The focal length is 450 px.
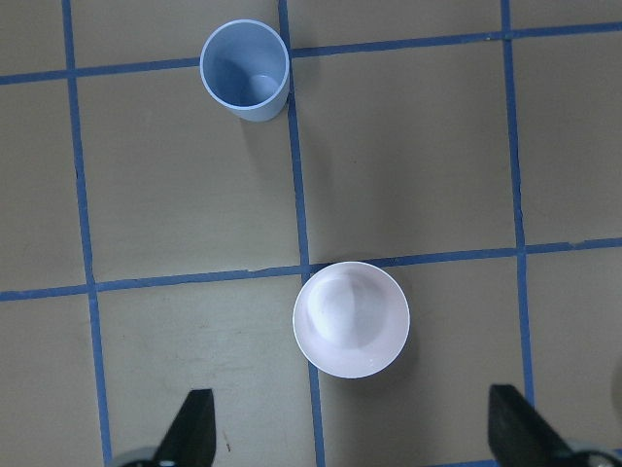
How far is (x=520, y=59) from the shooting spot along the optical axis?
49.6 cm

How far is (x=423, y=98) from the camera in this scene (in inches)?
19.58

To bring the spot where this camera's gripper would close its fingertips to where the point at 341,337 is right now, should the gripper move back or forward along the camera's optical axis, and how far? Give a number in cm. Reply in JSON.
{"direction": "forward", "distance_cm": 34.1}

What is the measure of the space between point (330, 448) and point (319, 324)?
140 millimetres

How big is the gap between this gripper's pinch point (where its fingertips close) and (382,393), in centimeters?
37.0

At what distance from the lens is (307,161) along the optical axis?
19.68 inches

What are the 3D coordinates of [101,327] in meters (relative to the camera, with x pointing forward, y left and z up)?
(0.504, 0.237, -0.103)

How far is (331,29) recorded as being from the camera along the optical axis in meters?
0.50

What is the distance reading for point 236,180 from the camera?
50.1cm

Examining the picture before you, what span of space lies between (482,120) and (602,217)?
172mm

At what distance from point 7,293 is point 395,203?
0.45m

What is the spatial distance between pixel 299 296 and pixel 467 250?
7.70 inches

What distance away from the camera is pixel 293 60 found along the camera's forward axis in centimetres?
49.9

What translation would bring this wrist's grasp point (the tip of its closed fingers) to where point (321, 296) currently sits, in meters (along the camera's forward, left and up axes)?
(0.339, 0.004, -0.010)

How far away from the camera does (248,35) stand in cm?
42.0

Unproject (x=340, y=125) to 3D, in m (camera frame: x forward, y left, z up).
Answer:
(0.499, -0.030, 0.121)

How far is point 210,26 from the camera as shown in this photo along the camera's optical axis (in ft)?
1.64

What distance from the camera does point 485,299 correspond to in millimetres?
502

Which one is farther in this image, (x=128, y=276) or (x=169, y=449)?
(x=128, y=276)

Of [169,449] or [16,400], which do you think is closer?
[169,449]

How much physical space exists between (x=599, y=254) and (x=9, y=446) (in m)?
0.70

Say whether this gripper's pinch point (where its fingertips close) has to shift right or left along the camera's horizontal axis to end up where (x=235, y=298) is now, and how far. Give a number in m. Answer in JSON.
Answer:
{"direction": "left", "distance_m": 0.099}

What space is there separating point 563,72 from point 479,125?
109mm

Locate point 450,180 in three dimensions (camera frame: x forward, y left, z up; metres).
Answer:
(0.499, -0.152, 0.061)

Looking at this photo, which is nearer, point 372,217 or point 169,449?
point 169,449
